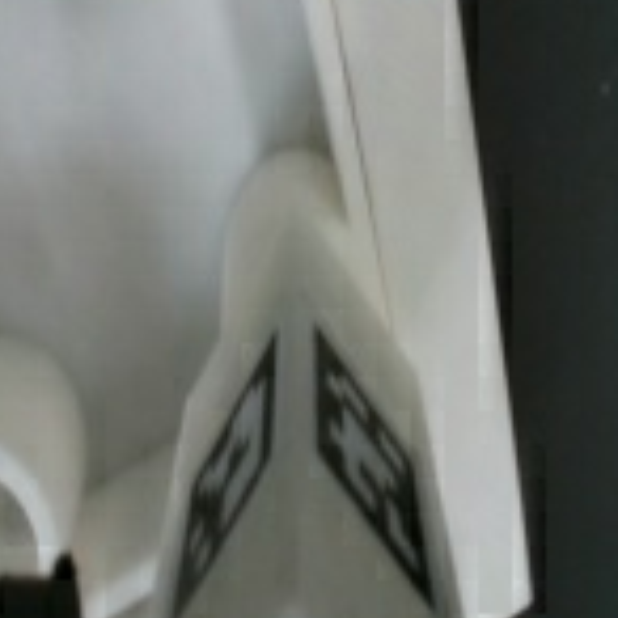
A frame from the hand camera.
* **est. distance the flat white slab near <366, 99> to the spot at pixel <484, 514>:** 6 centimetres
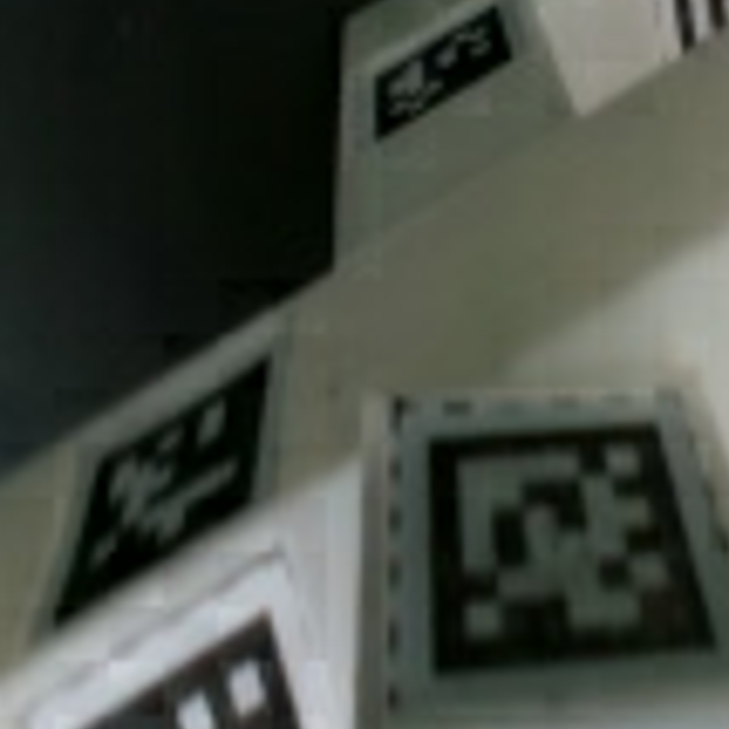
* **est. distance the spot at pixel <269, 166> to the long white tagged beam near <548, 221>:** 9 centimetres
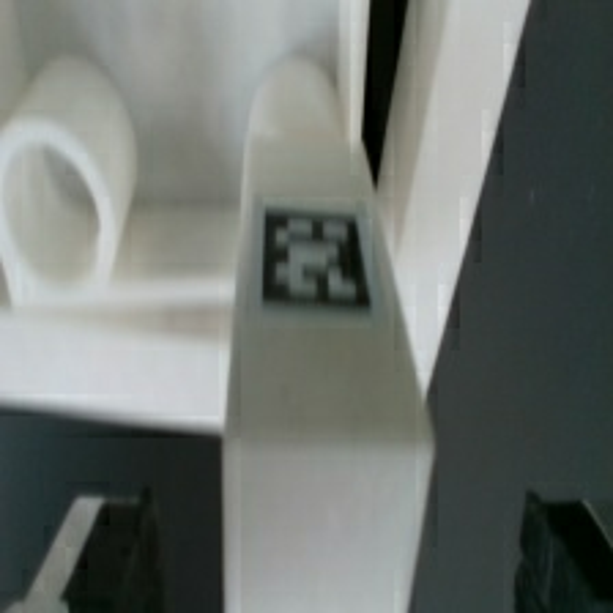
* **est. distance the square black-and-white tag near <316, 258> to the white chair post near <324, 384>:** 2 centimetres
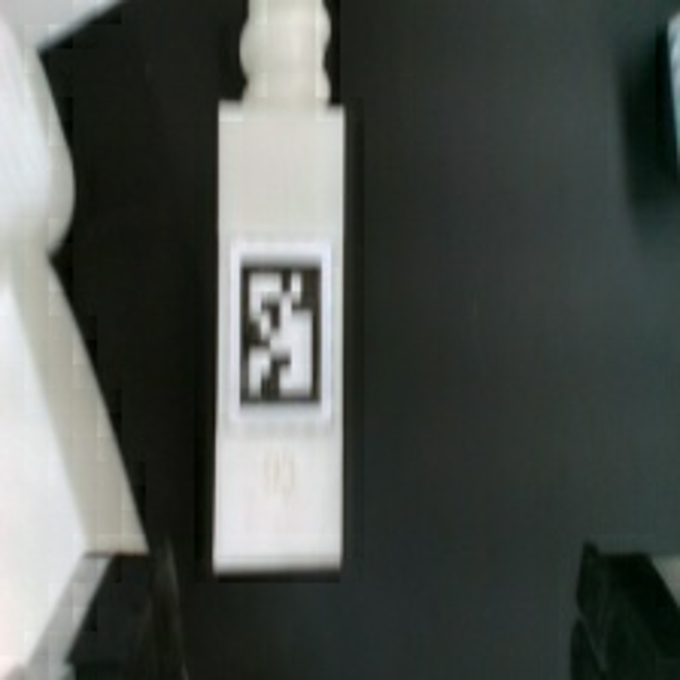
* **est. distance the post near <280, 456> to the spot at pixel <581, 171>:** 11 centimetres
